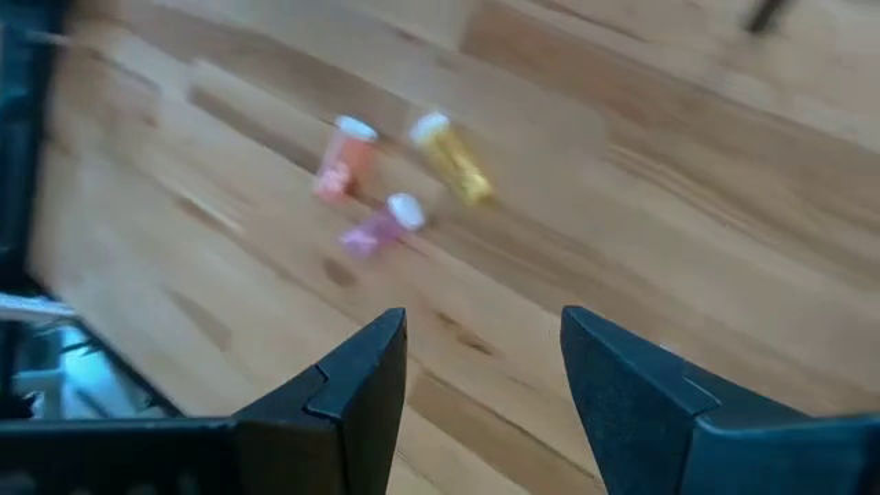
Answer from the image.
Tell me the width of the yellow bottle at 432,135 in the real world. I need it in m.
0.024 m
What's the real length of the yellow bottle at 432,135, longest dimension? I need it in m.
0.075 m
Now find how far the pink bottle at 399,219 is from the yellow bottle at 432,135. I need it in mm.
69 mm
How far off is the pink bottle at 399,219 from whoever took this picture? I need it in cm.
34.3 cm
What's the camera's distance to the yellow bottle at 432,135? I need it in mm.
319 mm
